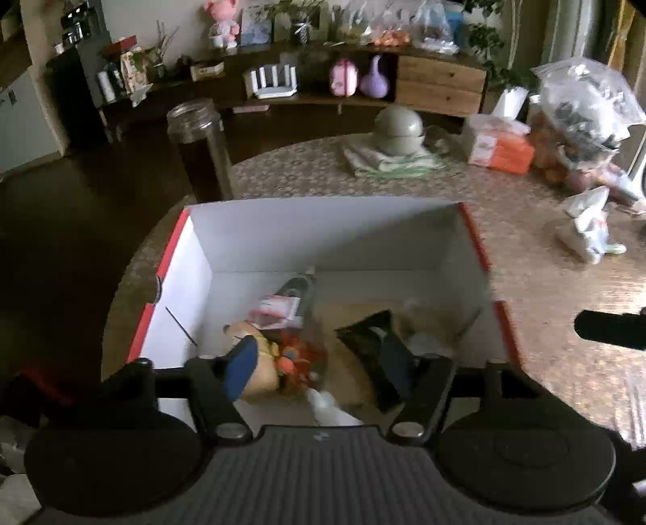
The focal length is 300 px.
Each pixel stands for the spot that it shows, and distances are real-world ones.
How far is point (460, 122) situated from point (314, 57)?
974 millimetres

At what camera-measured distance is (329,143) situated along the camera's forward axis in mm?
550

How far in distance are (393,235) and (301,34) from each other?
5.400 feet

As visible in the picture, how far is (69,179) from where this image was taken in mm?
1611

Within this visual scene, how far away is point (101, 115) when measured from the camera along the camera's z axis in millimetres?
1540

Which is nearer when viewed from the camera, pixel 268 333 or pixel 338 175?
pixel 268 333

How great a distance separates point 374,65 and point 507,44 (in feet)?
2.745

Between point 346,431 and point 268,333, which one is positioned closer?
point 346,431

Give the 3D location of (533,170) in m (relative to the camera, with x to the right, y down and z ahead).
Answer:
(0.457, -0.213, 0.507)

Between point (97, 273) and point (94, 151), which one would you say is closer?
point (97, 273)

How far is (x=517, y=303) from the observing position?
0.318m

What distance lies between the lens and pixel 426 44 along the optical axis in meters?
1.250

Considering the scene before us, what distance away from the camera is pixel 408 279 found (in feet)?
1.125

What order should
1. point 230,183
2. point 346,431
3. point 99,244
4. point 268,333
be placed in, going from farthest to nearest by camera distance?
point 99,244
point 230,183
point 268,333
point 346,431

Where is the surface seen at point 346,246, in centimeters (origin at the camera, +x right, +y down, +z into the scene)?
(2.8, -2.4, 32.3)

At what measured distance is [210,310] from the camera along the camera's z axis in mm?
326

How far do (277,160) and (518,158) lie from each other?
1.515ft

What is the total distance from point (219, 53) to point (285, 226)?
1.771m

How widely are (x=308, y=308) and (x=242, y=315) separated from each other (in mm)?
75

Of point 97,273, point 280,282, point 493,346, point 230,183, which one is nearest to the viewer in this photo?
point 493,346

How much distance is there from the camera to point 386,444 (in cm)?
5.6

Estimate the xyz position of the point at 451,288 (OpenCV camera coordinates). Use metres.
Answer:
(0.139, 0.020, 0.300)

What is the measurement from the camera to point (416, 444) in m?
0.056
